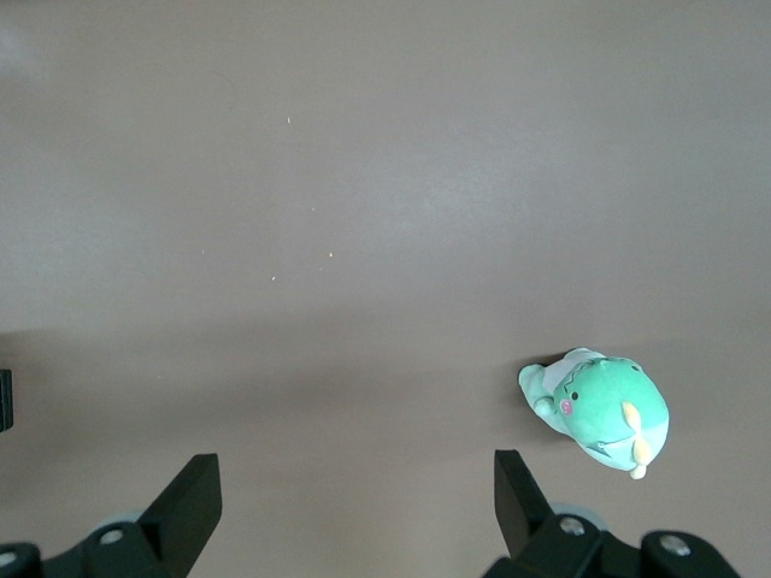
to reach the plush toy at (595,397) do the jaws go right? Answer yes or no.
yes
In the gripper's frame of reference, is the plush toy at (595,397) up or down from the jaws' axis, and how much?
78 mm down
